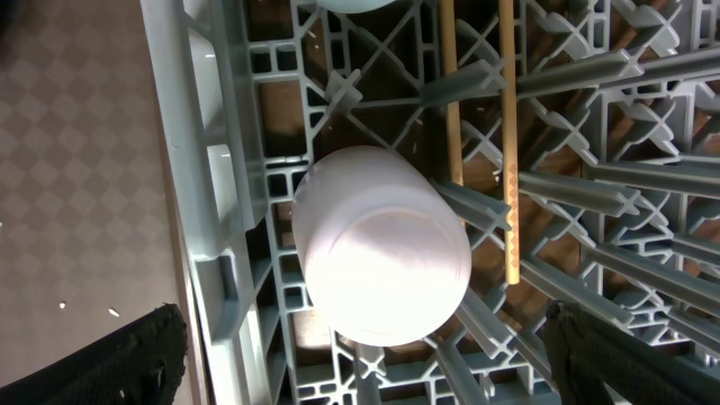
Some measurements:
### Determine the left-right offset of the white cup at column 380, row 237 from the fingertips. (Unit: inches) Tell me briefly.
Best guess: 0.3 inches right.

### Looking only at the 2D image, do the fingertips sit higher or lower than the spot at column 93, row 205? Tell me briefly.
The fingertips are lower in the 2D image.

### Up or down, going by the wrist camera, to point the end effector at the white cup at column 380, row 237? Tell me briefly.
Up, in the camera frame.

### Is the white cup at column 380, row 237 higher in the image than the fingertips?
Yes.

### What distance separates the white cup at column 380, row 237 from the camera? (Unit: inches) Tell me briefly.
Around 4.6 inches.

